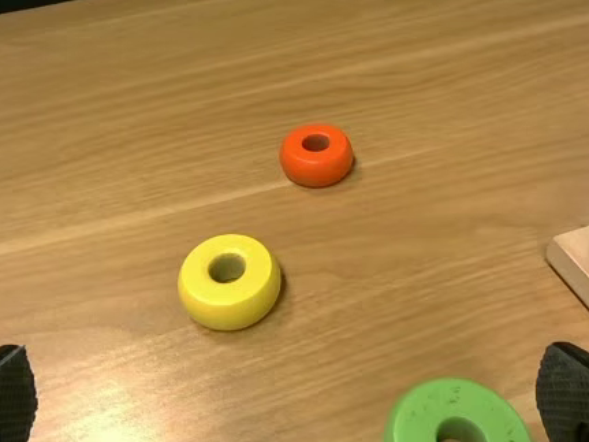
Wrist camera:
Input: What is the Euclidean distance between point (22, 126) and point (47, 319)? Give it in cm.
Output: Around 18.5 centimetres
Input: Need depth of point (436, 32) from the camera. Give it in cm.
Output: Around 44.3 centimetres
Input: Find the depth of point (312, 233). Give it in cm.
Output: Around 29.2 centimetres
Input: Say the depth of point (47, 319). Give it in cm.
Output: Around 26.1 centimetres
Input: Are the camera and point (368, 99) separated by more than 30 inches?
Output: Nope
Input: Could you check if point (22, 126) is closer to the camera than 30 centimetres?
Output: Nope
